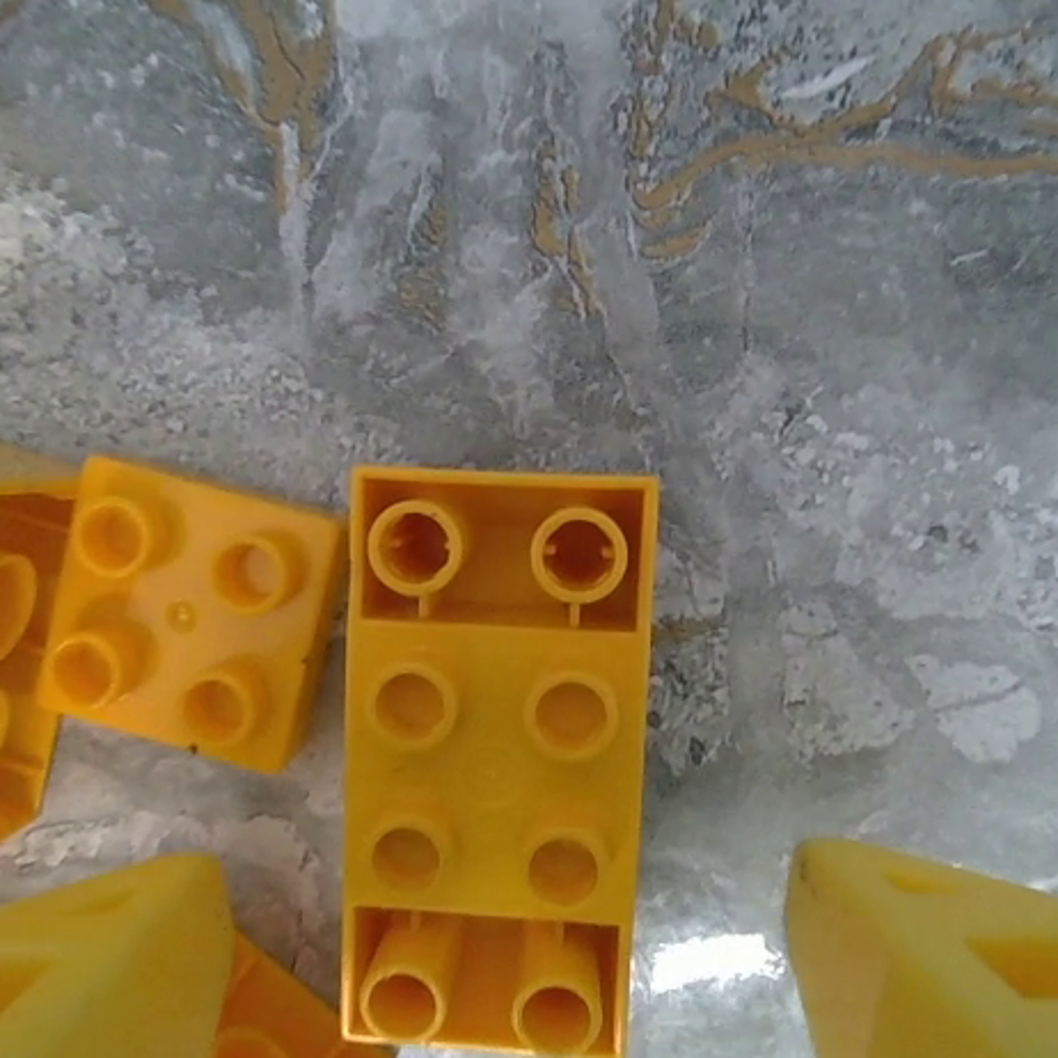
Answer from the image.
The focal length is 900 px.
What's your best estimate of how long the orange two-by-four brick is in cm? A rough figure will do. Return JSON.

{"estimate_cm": 6}

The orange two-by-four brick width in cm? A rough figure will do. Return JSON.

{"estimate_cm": 3}

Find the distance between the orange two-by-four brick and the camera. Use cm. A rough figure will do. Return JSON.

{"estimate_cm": 9}

